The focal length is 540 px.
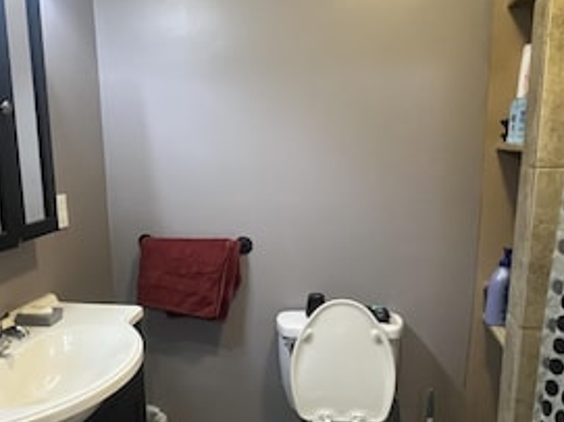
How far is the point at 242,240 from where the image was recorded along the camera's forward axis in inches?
83.6

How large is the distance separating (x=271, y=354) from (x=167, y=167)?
2.85 ft

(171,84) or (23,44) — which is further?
(171,84)

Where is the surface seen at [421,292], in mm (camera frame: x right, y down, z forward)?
(517, 317, 2089)

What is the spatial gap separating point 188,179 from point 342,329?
0.83 m

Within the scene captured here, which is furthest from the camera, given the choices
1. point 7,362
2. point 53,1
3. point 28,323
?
point 53,1

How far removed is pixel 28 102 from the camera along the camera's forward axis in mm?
1590

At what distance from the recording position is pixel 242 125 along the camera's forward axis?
2091 millimetres

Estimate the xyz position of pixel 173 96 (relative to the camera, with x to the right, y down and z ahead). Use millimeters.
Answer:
(-429, -434, 2108)

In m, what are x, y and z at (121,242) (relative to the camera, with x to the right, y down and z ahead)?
(-0.68, 0.14, 2.20)

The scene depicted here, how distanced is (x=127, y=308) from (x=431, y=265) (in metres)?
1.13

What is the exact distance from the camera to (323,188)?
209 centimetres

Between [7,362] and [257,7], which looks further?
[257,7]

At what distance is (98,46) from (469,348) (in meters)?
1.84

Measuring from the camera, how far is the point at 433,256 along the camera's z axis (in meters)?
2.07

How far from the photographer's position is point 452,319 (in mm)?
2089

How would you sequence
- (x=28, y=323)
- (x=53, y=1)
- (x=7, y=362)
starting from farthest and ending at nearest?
(x=53, y=1) > (x=28, y=323) > (x=7, y=362)

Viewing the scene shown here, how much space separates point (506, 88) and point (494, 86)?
41 millimetres

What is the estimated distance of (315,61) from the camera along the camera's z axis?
6.70 feet

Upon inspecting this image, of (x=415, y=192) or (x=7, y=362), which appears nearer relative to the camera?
(x=7, y=362)

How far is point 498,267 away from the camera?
2.01 m

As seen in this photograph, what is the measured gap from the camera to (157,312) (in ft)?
7.33

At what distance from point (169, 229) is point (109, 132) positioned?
46 cm
